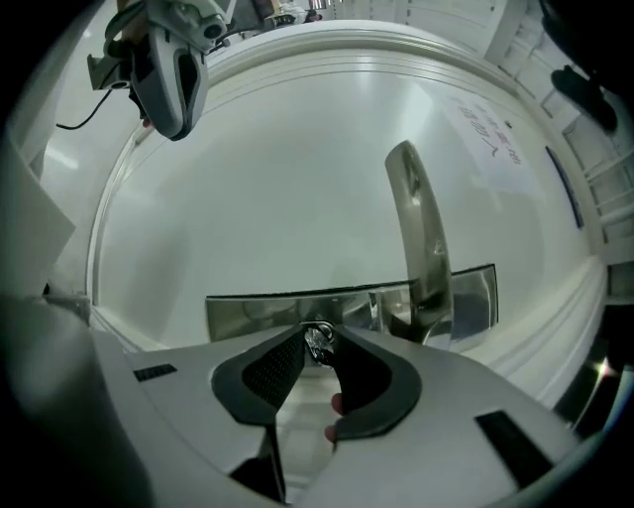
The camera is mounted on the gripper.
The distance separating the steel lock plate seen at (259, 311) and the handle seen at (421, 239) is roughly 14.3 cm.
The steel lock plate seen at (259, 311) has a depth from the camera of 13.4 cm.
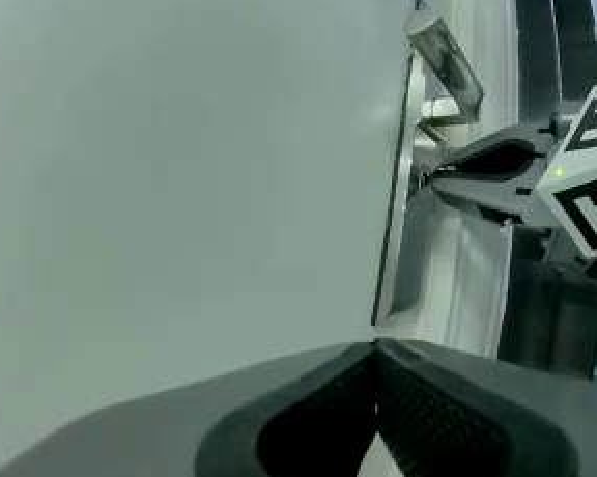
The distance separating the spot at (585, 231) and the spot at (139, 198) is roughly 22.1 cm.
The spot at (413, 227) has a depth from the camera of 26.9 cm.
